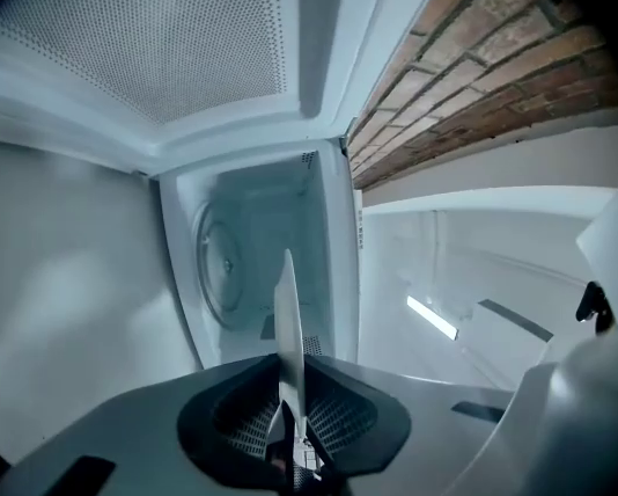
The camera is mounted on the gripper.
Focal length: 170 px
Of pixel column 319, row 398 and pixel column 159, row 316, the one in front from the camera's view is pixel column 319, row 398.
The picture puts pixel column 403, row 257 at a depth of 2696 millimetres.
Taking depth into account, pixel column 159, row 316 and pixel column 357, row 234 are 262 millimetres apart.
